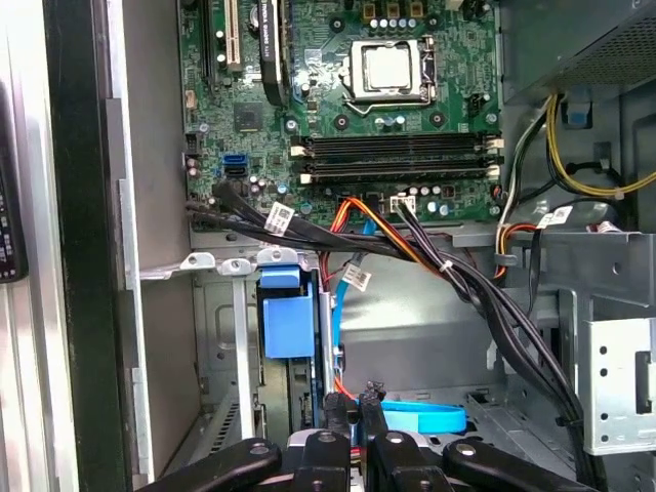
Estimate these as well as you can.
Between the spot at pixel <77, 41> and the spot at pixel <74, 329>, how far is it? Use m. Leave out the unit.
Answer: 0.11
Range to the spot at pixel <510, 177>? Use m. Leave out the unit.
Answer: 0.32
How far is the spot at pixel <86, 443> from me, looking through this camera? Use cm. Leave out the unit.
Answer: 16
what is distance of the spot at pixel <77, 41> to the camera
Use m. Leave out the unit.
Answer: 0.15
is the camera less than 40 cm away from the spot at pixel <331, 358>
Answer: Yes
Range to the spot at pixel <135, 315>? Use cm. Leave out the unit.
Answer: 16
